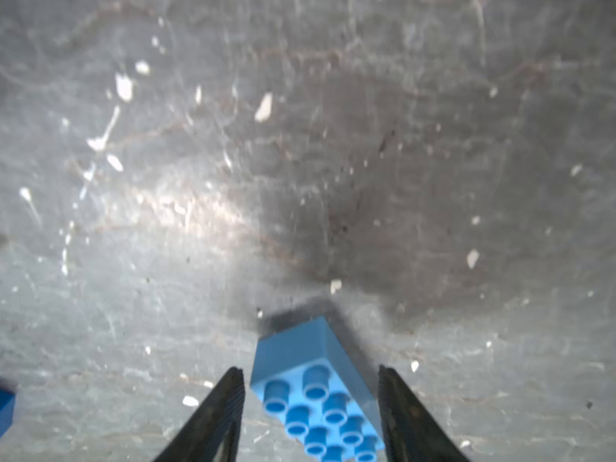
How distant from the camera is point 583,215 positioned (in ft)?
0.281

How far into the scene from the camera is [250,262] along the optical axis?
0.094 m

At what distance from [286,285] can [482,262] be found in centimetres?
7.4

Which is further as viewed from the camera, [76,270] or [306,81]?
[76,270]

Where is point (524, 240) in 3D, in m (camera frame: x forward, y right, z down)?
(0.090, 0.078, 0.003)

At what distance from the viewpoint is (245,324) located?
0.108 metres

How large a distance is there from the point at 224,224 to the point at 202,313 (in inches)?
1.59

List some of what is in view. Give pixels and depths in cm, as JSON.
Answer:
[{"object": "long light-blue brick", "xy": [315, 383], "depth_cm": 8.9}]

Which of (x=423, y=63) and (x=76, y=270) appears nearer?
(x=423, y=63)

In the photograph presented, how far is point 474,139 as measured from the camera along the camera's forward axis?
75mm

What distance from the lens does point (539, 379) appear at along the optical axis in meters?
0.125

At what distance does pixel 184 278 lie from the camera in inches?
3.85

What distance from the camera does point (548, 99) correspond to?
0.070 metres

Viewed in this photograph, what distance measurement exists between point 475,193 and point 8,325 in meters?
0.184

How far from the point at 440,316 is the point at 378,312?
0.027m

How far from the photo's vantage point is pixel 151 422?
0.141 meters

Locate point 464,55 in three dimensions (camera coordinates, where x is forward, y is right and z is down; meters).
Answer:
(0.066, 0.040, -0.042)

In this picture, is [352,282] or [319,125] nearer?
[319,125]
